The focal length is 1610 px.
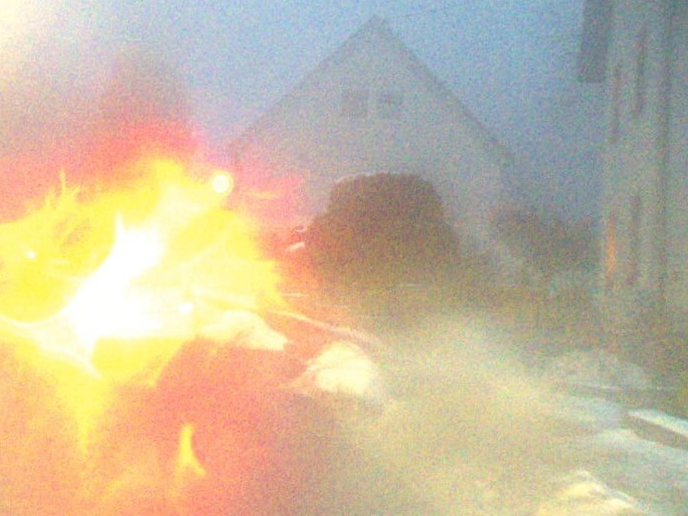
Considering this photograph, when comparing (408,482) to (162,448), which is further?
(162,448)

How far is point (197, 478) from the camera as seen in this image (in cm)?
1068

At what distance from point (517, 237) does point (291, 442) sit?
33660 millimetres

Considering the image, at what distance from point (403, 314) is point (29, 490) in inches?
528

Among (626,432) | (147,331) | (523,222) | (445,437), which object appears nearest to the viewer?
(445,437)

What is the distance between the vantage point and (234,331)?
2483 centimetres

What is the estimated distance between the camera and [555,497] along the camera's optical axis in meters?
8.52

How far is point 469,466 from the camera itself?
33.5 feet

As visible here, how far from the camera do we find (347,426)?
14.2 meters

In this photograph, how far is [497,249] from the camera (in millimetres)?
50571

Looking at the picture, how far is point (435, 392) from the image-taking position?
1295 cm

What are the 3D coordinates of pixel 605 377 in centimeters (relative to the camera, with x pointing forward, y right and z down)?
(1784, 286, 124)

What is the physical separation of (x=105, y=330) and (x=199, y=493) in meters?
9.94

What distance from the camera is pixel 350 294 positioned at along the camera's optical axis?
88.5 feet

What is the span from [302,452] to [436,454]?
1360mm

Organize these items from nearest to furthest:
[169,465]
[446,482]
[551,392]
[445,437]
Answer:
[446,482] < [169,465] < [445,437] < [551,392]

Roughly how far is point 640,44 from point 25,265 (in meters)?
15.3

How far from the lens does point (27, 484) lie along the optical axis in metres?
10.0

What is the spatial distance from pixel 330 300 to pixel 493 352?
10.4 meters

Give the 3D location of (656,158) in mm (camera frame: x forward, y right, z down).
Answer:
(25460, 4875, -1481)

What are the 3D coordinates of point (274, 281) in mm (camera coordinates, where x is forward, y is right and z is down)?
(34597, -1504, 489)

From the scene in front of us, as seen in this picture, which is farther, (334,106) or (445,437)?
(334,106)

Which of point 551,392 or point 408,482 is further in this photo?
point 551,392
